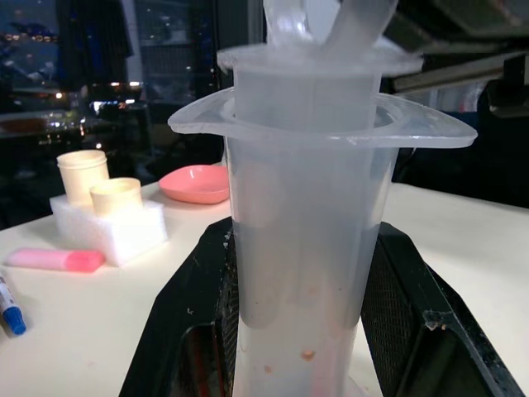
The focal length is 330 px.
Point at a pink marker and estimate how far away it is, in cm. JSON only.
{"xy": [54, 258], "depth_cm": 39.7}
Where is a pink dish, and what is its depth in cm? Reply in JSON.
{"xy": [198, 183], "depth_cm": 65.2}
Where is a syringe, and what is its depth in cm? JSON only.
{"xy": [305, 248], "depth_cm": 7.0}
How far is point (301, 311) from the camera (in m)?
0.076
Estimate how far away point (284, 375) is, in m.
0.087
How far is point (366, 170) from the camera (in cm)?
6.4
